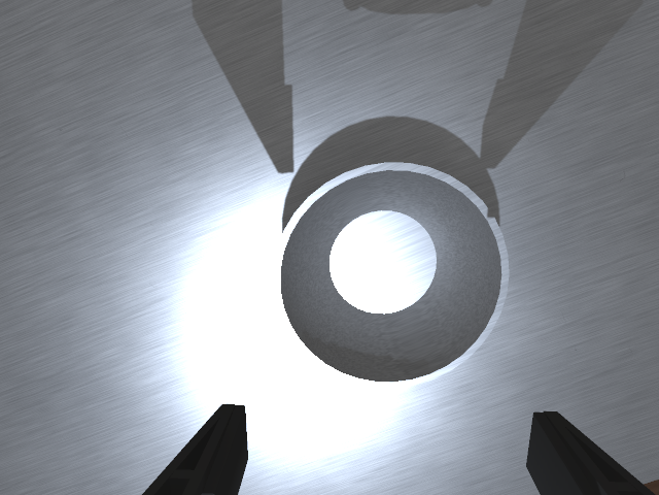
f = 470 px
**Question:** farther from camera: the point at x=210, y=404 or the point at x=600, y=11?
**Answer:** point at x=210, y=404

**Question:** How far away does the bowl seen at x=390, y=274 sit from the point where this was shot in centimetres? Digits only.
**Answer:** 21.8

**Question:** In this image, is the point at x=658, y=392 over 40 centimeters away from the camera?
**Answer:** nope

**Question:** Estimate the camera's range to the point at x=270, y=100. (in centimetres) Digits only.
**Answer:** 20.3

